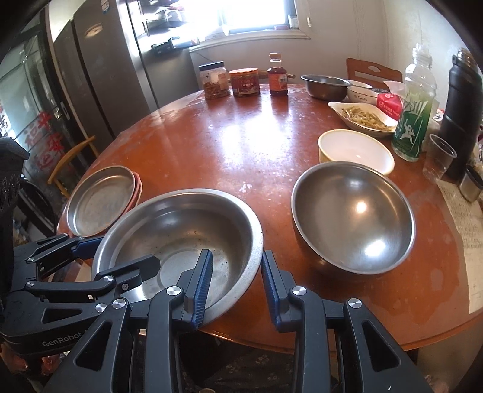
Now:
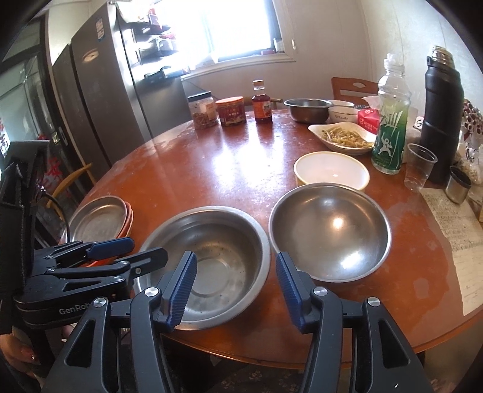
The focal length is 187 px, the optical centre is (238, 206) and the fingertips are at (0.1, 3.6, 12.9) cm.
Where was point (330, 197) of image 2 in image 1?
[354, 178]
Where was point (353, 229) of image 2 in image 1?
[376, 215]
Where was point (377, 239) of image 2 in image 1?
[400, 228]
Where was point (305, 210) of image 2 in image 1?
[328, 189]
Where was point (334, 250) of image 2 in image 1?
[356, 236]
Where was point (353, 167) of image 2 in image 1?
[377, 150]
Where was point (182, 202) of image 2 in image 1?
[193, 173]
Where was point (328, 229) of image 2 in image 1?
[351, 212]
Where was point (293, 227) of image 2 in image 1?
[315, 206]
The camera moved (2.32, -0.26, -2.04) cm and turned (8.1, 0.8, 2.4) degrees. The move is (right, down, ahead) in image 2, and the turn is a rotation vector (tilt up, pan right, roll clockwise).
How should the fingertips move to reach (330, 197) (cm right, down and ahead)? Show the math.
In image 1: (354, 178)
Lens distortion: too large to triangulate
Depth by eye ≈ 18.3 cm
Right of the camera ≈ 9.8 cm
Down from the camera ≈ -1.0 cm
From the fingertips = (right, down, depth) - fingertips = (9.8, -1.0, 18.3) - (0.1, 3.6, 12.9) = (9.7, -4.6, 5.4) cm
If I closed now, would that point be between the fingertips? no
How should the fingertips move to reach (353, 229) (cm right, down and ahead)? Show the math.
In image 1: (376, 215)
Lens distortion: too large to triangulate
Depth by eye ≈ 16.1 cm
Right of the camera ≈ 11.6 cm
Down from the camera ≈ 2.3 cm
From the fingertips = (right, down, depth) - fingertips = (11.6, 2.3, 16.1) - (0.1, 3.6, 12.9) = (11.5, -1.3, 3.2) cm
If I closed now, would that point be between the fingertips? no
